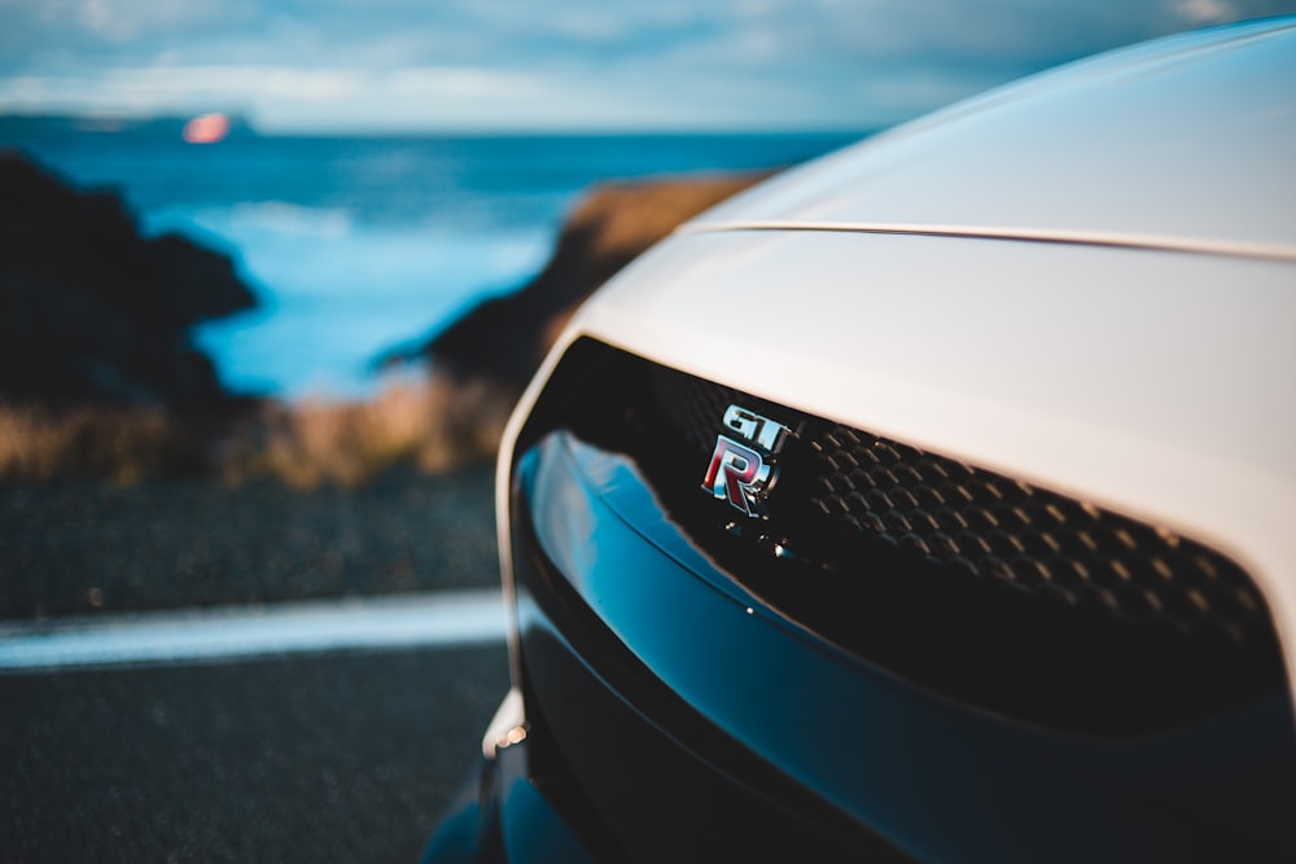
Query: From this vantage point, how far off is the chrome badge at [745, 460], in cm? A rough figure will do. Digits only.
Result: 86
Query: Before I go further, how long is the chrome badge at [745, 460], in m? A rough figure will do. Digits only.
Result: 0.09
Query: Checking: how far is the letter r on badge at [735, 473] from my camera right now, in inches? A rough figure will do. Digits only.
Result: 34
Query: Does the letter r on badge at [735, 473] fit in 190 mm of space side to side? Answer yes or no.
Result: Yes
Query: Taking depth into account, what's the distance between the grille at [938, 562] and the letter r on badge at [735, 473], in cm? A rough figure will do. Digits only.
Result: 20
